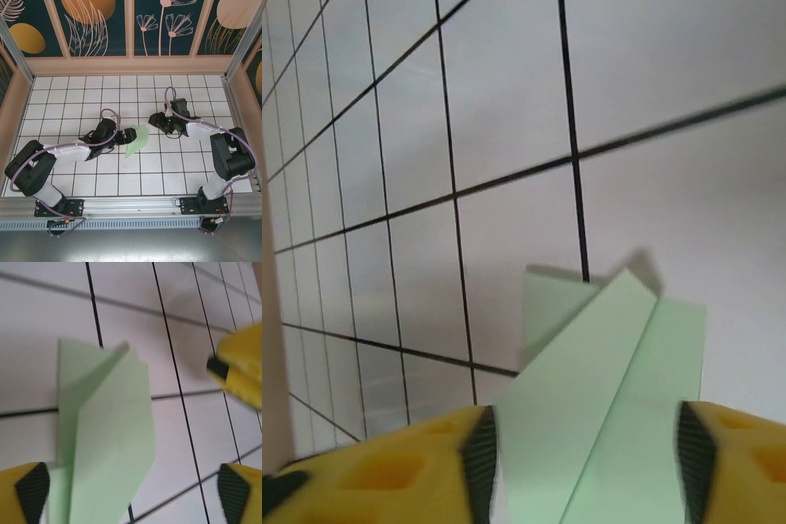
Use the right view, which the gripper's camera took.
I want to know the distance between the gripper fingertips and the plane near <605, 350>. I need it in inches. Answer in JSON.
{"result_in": 3.4}

